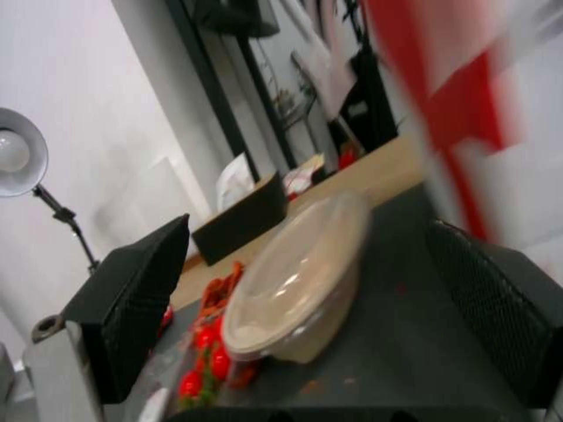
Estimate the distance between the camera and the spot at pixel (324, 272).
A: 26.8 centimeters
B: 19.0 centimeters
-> A
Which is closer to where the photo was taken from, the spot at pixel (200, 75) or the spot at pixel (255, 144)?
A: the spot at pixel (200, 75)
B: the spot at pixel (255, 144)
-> A
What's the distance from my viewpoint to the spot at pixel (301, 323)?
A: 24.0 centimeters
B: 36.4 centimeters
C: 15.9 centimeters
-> A
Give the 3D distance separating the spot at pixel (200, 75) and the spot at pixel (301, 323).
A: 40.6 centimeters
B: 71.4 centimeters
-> B
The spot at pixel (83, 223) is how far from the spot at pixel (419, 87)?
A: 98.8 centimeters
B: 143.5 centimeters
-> A
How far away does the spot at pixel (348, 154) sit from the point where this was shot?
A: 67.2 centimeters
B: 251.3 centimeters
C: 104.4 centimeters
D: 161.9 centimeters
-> B
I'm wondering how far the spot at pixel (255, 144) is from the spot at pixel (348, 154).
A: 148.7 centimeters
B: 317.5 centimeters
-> A
